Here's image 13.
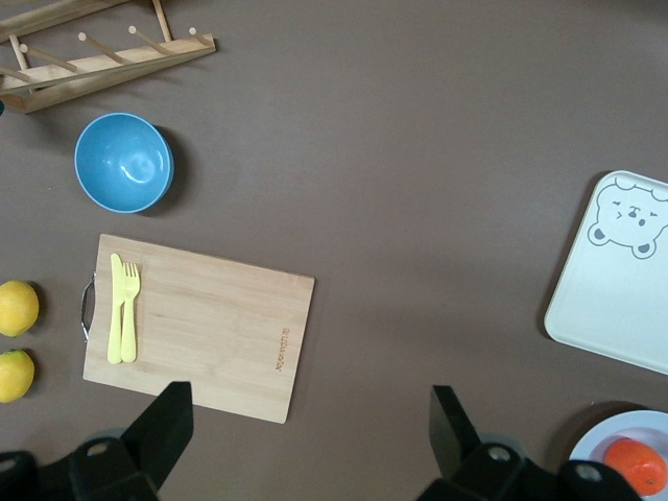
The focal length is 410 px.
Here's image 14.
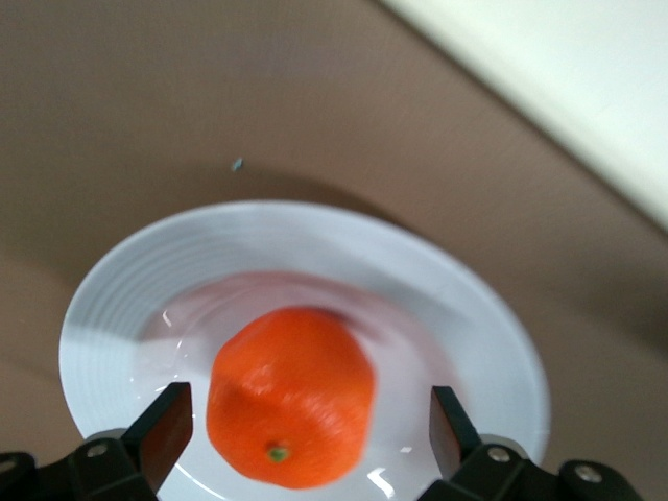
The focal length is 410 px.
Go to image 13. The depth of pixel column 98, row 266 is 61.2 cm.
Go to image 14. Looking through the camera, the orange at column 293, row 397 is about 14.5 cm away.
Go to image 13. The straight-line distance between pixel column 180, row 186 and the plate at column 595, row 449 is 76.1 cm.
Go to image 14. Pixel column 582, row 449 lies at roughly 20.6 cm from the camera.
